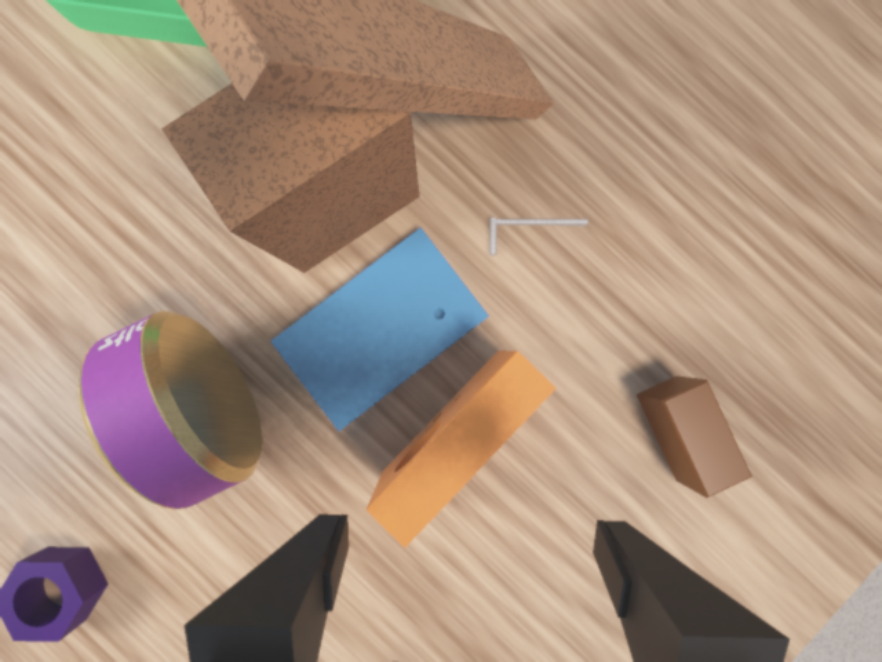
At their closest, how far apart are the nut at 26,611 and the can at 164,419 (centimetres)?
7.9
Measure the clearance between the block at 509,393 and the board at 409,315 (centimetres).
1.8
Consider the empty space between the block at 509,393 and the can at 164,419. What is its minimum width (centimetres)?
5.6
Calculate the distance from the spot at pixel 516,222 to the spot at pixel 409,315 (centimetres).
7.7
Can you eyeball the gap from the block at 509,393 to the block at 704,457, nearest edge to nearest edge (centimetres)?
5.9
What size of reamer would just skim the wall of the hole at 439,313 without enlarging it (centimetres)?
0.6
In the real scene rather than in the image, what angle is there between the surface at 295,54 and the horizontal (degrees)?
53
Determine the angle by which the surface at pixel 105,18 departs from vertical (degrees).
0
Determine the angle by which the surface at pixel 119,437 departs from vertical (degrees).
85
